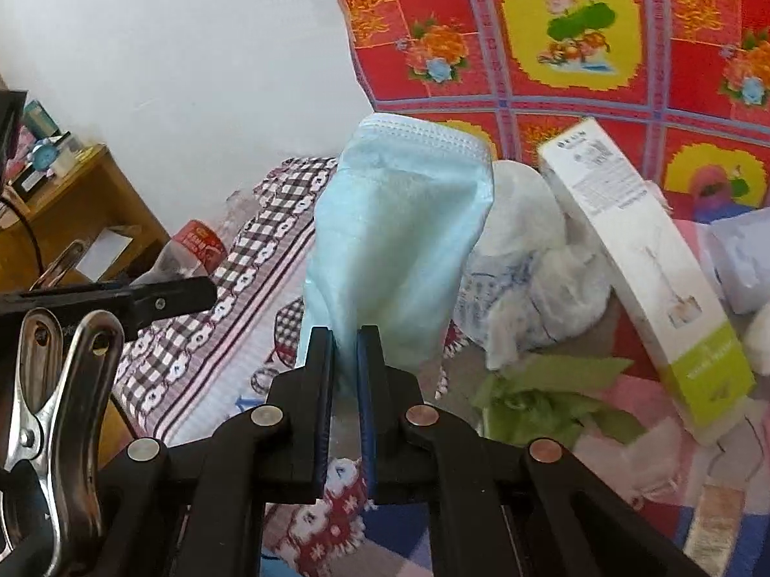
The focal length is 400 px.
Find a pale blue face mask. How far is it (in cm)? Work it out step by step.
Location: (402, 208)
Endpoints: (315, 229), (460, 278)
Apparent span = √((460 - 315)² + (278 - 229)²) = 153 px
Real span ≈ 4.9 cm
Depth = focal length × real span / apparent span = 400 × 4.9 / 153 = 12.8 cm
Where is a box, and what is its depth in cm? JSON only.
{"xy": [661, 284], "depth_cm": 17.6}
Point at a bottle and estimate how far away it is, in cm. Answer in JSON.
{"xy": [197, 249], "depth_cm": 19.7}
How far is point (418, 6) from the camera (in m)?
0.30
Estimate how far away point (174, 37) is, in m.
0.52
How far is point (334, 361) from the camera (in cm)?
11.2
